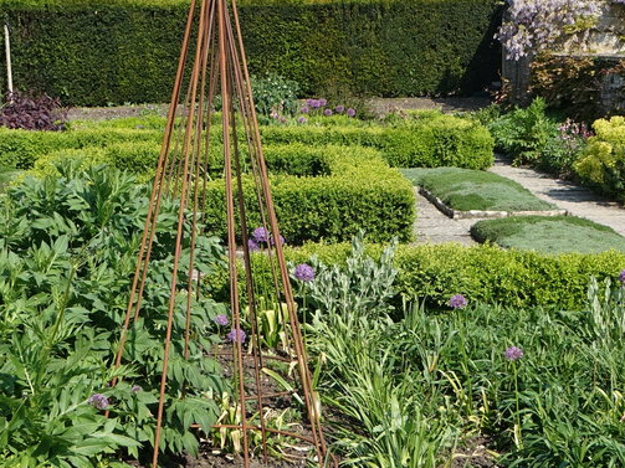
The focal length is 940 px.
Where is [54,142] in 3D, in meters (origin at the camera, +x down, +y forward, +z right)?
(-1.19, 11.94, -3.34)

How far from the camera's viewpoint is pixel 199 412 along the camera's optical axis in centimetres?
362

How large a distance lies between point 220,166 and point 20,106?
9.01 meters

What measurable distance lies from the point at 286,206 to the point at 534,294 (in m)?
2.69

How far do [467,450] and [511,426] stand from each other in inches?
10.4

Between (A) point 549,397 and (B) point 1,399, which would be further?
(A) point 549,397

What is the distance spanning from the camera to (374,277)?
17.5ft

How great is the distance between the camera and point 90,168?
488 centimetres

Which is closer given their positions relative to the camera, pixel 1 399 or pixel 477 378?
pixel 1 399

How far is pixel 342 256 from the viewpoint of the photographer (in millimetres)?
5879

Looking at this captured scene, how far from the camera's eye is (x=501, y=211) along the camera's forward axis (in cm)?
956

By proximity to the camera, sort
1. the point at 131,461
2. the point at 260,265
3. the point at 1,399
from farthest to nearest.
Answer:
the point at 260,265 > the point at 131,461 > the point at 1,399

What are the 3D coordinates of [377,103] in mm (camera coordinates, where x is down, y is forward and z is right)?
(-2701, 19495, 1316)

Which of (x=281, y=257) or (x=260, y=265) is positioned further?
(x=260, y=265)

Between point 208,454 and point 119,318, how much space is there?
2.26 ft

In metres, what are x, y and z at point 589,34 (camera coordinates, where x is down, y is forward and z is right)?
(-3.24, 15.43, 4.46)

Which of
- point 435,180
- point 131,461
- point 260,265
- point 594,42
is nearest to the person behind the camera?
point 131,461

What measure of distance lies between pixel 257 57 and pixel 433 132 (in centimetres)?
797

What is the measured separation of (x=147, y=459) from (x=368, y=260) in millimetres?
2066

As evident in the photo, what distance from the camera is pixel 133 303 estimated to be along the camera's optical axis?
12.2 feet

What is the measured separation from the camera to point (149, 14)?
19.4m

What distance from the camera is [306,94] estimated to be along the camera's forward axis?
20.0 metres

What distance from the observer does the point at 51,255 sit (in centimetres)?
407
